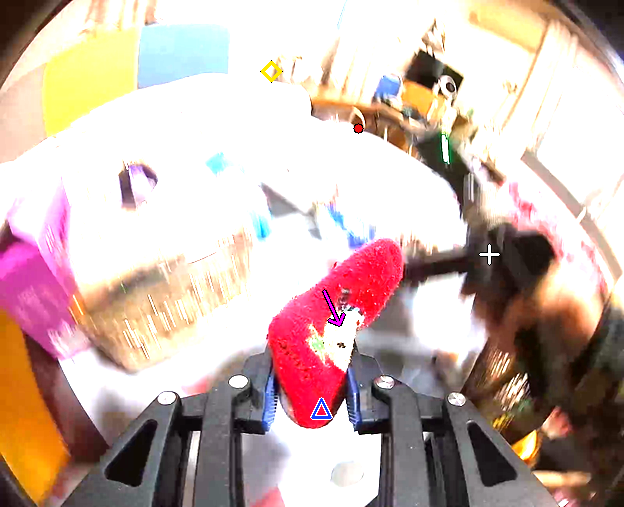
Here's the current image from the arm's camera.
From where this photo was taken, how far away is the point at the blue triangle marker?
roughly 75 millimeters

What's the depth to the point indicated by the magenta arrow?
roughly 91 millimeters

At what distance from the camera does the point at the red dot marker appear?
roughly 1019 millimeters

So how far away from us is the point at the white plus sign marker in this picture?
roughly 110 millimeters

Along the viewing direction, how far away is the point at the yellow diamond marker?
roughly 976 millimeters

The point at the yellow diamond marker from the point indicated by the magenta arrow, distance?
roughly 1468 millimeters

